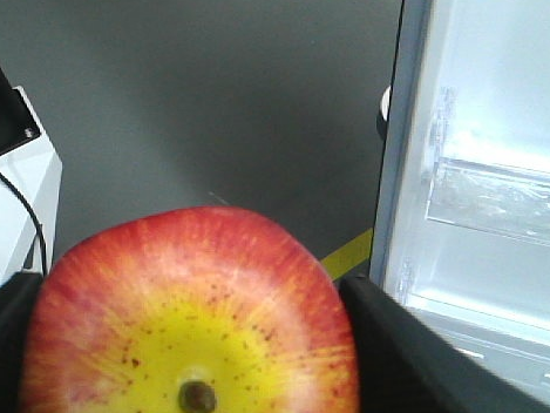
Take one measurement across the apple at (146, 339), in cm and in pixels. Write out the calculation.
Actual size ≈ 5.0 cm
Endpoints: (27, 339), (352, 339)
Size in the image = 352 - 27 = 325 px
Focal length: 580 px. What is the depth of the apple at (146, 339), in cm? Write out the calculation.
Distance = focal length * actual size / size in the image = 580 * 5.0 / 325 = 8.9 cm
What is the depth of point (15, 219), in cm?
54.9
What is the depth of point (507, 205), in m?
0.467
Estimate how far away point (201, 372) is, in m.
0.092
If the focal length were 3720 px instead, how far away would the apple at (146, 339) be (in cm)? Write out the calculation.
Distance = focal length * actual size / size in the image = 3720 * 5.0 / 325 = 57.2 cm
